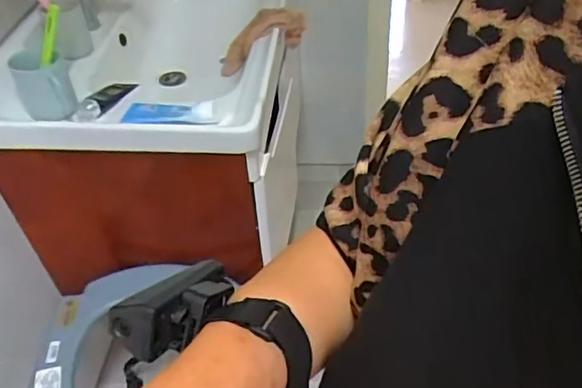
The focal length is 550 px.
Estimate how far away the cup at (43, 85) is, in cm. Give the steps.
Edge pixels: (38, 52), (38, 120)
Actual span ~ 11.4 cm
Apparent span = 120 - 52 = 68 px
Depth = focal length * actual span / apparent span = 550 * 11.4 / 68 = 92.2 cm
